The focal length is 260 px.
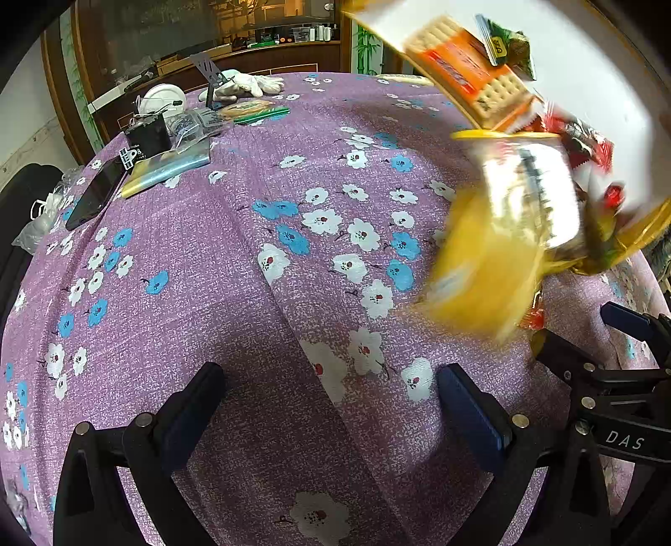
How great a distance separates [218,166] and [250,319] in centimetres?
17.3

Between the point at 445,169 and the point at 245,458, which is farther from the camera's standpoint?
the point at 445,169

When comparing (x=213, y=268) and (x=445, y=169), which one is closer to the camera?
(x=213, y=268)

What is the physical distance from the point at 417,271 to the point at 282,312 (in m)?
0.08

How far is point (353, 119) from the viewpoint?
27.8 cm

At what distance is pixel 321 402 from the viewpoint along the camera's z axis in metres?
0.11

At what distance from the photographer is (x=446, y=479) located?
82 mm

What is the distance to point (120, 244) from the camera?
162 mm

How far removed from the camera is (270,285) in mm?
137

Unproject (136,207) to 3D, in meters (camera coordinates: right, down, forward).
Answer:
(-0.190, -0.080, 0.189)

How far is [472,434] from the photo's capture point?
71 mm

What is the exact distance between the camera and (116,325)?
12.3 centimetres

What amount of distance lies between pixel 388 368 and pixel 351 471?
0.05 m

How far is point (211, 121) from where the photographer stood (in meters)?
0.24

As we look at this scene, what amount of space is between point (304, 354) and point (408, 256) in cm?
8.6

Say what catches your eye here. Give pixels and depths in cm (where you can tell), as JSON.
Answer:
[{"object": "phone", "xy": [94, 195]}, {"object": "cracker pack", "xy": [474, 71]}, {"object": "purple floral tablecloth", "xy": [260, 318], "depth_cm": 12.9}, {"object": "blurred yellow bag", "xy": [482, 269]}, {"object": "white cup", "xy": [161, 98], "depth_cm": 25.7}]

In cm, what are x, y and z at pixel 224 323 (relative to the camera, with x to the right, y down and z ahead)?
(-5.6, 1.8, 12.7)

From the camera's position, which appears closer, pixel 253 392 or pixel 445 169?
pixel 253 392
